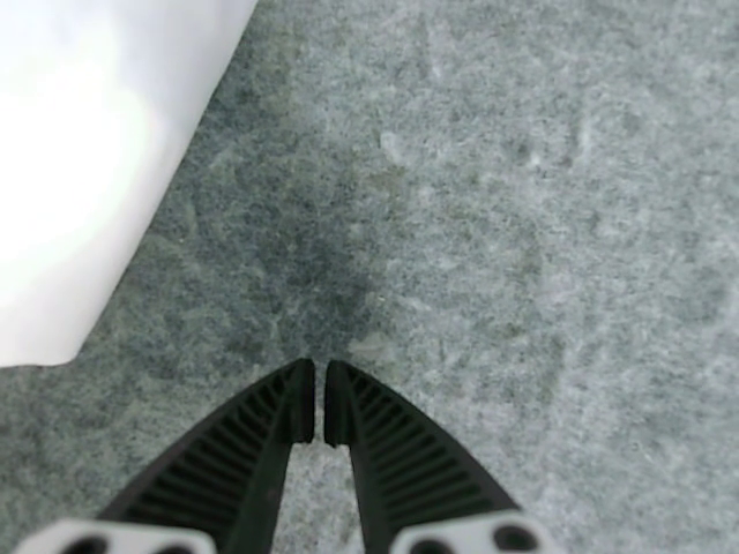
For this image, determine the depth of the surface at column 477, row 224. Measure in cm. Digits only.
14.2
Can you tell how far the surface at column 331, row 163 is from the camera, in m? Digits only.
0.143
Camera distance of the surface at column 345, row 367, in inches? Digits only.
4.7
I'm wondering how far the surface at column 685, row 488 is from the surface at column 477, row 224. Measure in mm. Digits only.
87
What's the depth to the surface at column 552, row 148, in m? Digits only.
0.144
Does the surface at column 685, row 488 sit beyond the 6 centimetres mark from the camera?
Yes
